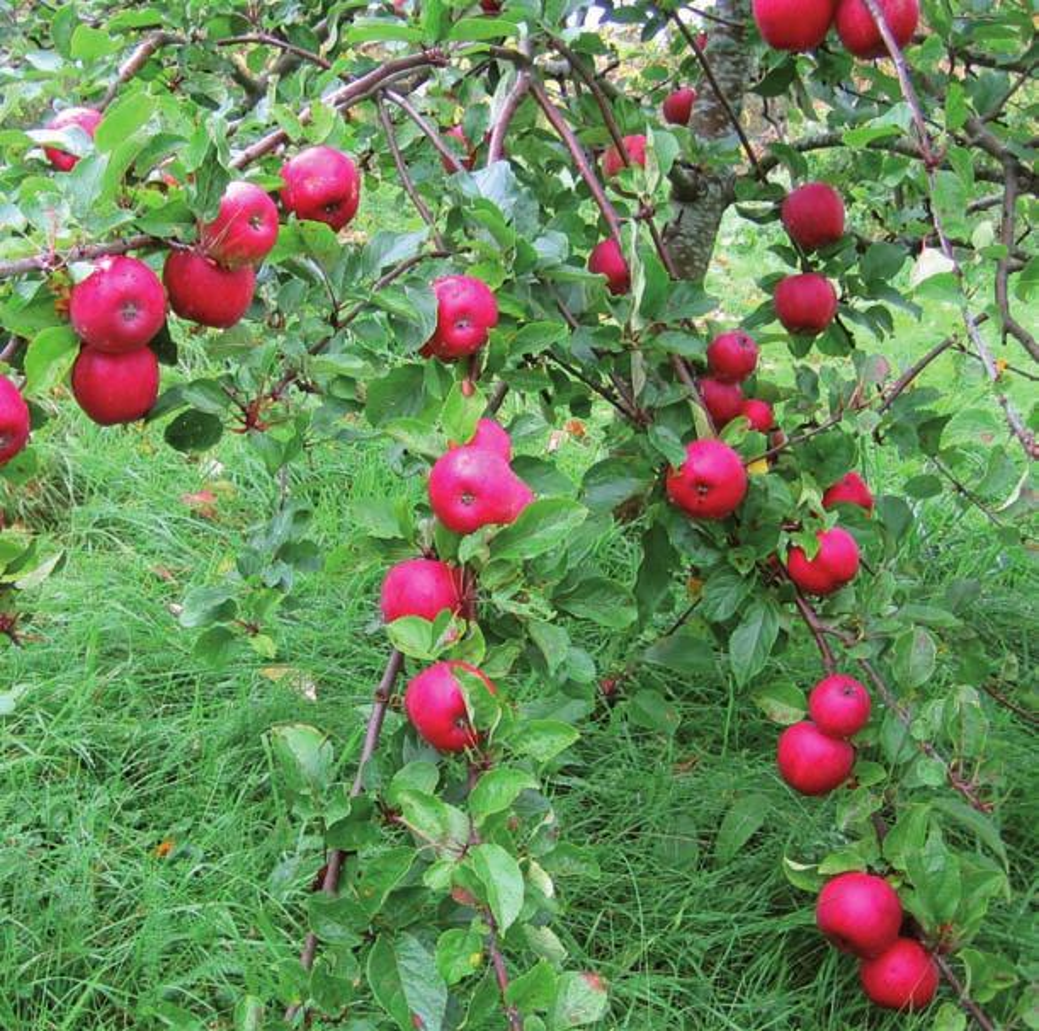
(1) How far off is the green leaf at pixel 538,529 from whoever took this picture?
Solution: Looks like 130.2 centimeters.
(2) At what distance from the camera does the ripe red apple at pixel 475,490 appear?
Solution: Maybe 128.7 centimeters.
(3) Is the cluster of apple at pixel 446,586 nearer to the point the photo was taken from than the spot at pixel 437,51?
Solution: Yep.
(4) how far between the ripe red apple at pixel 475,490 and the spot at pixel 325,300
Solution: Close to 28.2 centimeters.
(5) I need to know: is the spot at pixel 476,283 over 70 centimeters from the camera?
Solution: Yep.
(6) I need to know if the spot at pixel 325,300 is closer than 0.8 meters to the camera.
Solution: Nope.
